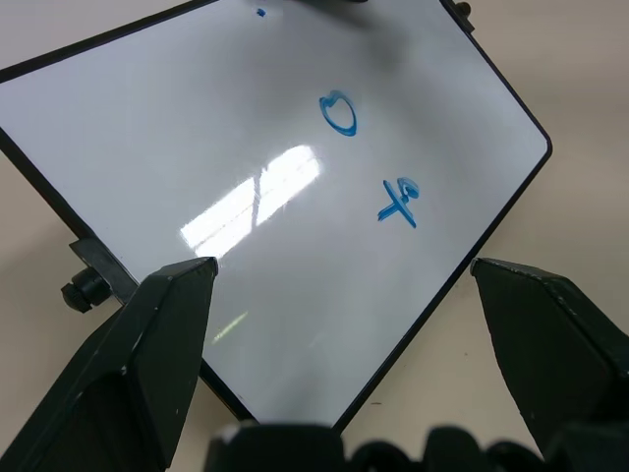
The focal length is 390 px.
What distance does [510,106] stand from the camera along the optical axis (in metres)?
0.279

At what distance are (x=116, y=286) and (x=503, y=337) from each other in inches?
4.64

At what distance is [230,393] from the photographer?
141 mm

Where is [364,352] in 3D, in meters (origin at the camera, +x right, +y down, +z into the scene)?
(0.022, 0.050, 0.171)

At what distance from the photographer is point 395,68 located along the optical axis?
0.229 meters

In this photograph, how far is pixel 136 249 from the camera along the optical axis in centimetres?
13.8

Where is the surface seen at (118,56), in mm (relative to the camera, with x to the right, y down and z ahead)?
(-78, -73, 152)

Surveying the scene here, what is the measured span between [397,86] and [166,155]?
0.468 feet

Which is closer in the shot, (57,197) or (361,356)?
(57,197)

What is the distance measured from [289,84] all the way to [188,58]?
4.8cm

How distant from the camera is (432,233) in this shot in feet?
0.679

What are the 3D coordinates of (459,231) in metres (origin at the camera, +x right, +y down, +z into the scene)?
(0.082, -0.004, 0.217)

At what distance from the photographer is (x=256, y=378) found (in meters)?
0.147

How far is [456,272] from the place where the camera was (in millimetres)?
208

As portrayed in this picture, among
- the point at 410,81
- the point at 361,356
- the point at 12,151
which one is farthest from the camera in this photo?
the point at 410,81

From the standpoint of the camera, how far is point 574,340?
0.217ft

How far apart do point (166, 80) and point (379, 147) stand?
0.108 m

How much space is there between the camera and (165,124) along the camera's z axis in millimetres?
155

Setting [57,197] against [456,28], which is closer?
[57,197]

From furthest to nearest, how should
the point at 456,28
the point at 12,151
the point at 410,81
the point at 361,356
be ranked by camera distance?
the point at 456,28, the point at 410,81, the point at 361,356, the point at 12,151

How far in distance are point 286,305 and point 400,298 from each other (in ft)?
0.195

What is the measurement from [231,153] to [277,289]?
0.200 ft

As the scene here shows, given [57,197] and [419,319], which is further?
[419,319]
